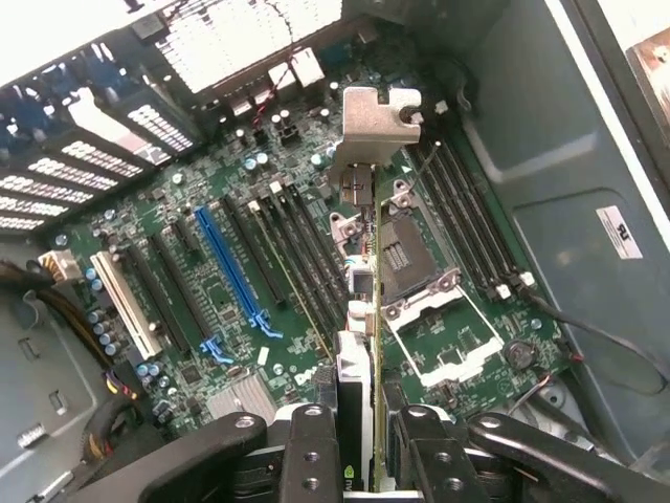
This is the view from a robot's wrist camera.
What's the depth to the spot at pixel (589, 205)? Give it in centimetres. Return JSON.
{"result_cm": 22.8}
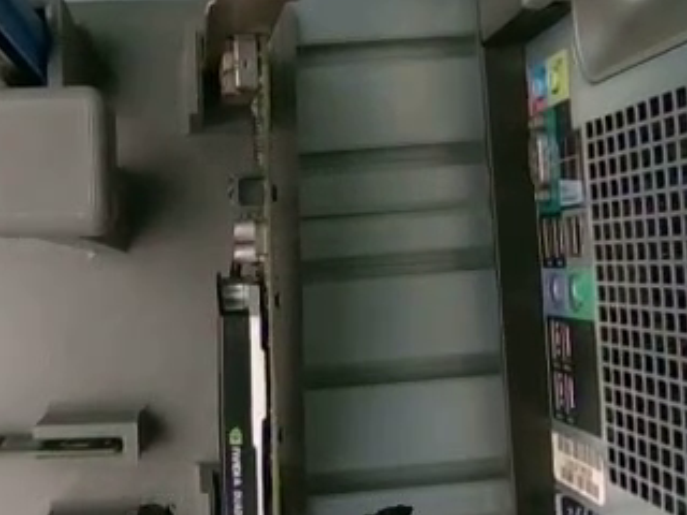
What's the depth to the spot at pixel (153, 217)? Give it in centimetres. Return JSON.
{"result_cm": 30.1}
